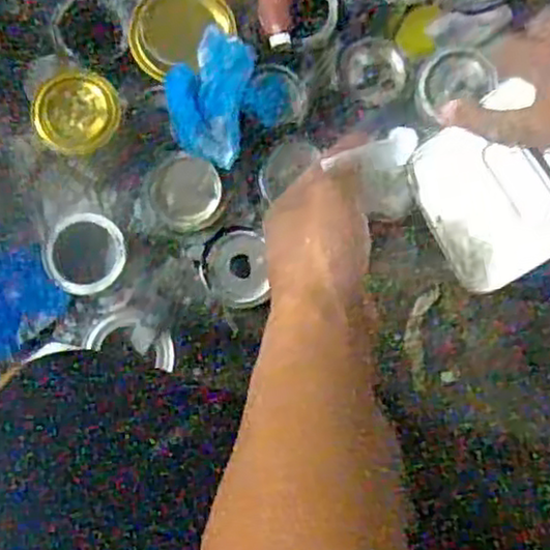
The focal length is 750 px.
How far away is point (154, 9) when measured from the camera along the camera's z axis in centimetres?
66.8

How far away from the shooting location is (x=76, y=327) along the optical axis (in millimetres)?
735

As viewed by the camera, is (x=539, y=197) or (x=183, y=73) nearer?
(x=539, y=197)

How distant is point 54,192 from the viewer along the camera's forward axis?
724 millimetres

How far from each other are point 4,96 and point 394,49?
36.6cm

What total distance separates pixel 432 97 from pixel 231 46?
0.194m

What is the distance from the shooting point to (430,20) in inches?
27.30

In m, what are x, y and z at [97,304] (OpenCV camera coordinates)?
(-0.175, 0.028, 0.730)

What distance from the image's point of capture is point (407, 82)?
2.322ft

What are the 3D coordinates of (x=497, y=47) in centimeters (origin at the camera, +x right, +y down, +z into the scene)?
(20.2, -20.9, 70.2)

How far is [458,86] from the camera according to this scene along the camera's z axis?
0.713 m

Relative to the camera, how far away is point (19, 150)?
69.9cm

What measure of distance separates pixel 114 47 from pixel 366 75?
239 mm

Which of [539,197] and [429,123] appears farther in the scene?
[429,123]

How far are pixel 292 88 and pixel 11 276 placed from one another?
0.326 metres

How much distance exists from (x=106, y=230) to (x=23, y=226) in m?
0.099

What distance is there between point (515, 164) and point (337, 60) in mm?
294

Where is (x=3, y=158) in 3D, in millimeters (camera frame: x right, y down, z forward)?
(-258, -111, 691)

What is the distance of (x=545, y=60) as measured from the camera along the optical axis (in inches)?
27.52

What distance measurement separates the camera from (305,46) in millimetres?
699
